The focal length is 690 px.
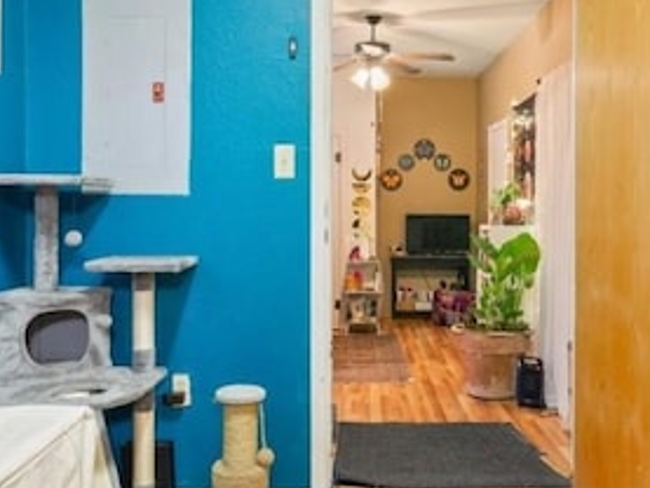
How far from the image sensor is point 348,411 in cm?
369

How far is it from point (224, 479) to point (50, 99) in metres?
1.45

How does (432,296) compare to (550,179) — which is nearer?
(550,179)

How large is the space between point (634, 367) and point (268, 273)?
123cm

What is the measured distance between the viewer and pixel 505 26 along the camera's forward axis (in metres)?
4.97

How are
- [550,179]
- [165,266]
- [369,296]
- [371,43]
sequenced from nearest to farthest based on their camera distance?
[165,266]
[550,179]
[371,43]
[369,296]

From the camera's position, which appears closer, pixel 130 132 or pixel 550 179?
pixel 130 132

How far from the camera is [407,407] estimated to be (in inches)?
149

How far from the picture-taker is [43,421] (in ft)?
4.34

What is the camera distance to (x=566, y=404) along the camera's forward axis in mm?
3446

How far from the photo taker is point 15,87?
239cm

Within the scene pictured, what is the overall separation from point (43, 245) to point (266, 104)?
90 centimetres

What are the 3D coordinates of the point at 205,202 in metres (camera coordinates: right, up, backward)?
(-0.43, 0.15, -2.48)

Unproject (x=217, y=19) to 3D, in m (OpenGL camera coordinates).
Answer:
(-0.38, 0.80, -2.42)

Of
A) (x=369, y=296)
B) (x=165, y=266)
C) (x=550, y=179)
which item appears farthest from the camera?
(x=369, y=296)

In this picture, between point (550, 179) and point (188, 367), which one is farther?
point (550, 179)

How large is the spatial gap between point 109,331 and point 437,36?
392cm

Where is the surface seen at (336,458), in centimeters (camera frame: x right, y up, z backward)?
(5, -90, -294)

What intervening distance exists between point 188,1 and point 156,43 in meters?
0.19

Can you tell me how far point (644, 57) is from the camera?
196cm

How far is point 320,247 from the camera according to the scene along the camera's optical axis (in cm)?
247

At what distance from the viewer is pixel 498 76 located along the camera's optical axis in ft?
19.7

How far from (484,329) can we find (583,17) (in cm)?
211
